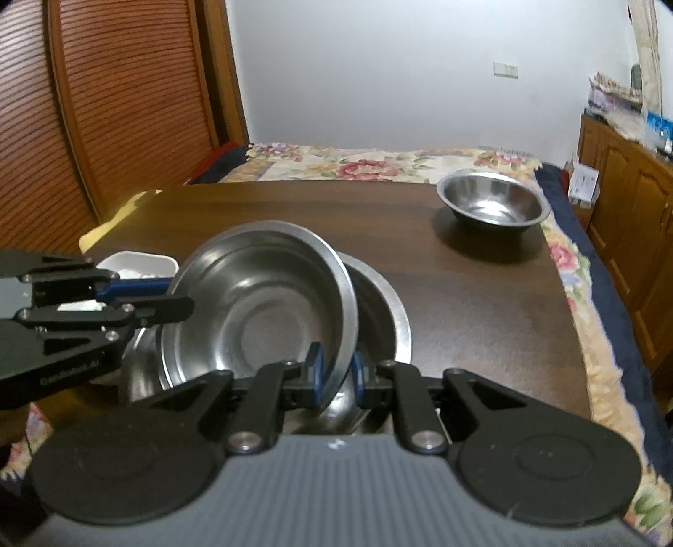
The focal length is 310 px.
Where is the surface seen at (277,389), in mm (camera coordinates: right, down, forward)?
(-18, 34, 88)

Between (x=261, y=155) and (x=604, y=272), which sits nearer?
(x=604, y=272)

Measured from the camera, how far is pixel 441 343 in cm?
21.7

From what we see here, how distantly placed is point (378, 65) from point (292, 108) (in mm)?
743

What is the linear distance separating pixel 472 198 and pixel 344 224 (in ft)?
0.541

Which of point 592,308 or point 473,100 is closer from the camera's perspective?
point 592,308

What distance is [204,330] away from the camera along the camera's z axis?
0.618 ft

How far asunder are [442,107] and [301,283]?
2102mm

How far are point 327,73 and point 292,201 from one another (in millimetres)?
1951

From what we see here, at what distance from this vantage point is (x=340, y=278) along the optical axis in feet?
0.496

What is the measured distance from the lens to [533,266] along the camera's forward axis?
0.874 ft

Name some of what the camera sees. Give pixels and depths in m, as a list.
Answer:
- larger steel bowl (387, 312): 0.175 m
- white dish (139, 262): 0.299 m

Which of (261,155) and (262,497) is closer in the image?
(262,497)

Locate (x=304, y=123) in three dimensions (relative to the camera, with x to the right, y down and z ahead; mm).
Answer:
(-259, -1158, 2165)

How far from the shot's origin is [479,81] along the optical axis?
159.1 cm

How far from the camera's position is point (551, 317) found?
0.707 ft

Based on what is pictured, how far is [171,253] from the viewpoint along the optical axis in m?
0.359

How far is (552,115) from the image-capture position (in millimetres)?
1527
